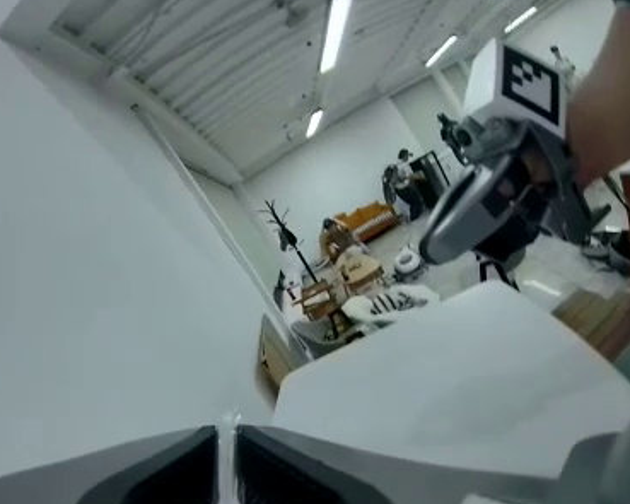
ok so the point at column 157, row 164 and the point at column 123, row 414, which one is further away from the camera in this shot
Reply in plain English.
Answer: The point at column 157, row 164 is further away.
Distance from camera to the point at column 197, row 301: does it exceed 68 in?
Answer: No.
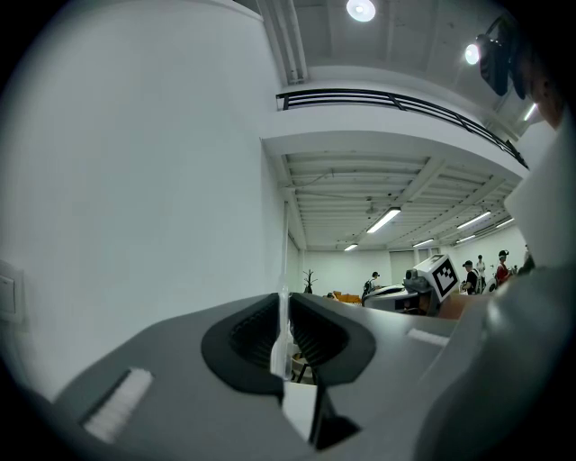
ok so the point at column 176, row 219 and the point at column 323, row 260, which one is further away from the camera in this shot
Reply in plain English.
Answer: The point at column 323, row 260 is further away.
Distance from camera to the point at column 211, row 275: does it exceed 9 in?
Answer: Yes.
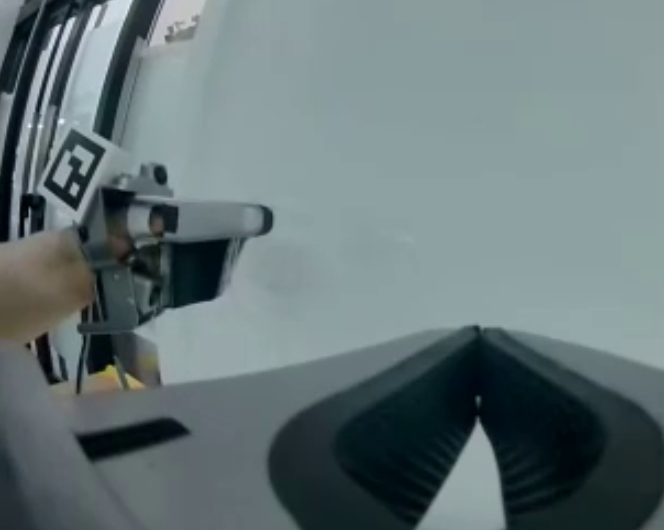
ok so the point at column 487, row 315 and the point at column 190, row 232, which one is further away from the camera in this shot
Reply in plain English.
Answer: The point at column 487, row 315 is further away.
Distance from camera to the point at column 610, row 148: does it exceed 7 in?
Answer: Yes.
